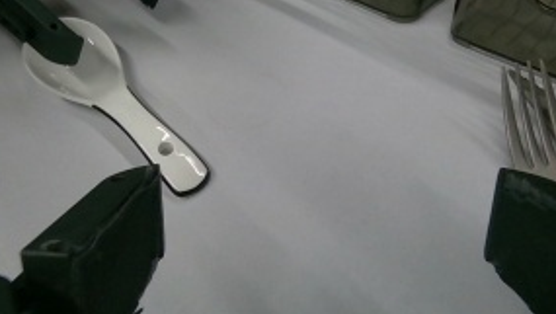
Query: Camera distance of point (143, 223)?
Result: Around 3.2in
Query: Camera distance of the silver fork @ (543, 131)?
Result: Around 6.6in
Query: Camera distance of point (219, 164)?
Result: Around 7.0in
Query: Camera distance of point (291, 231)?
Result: Around 6.1in
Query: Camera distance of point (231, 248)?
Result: Around 6.0in
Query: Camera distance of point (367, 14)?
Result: Around 9.2in
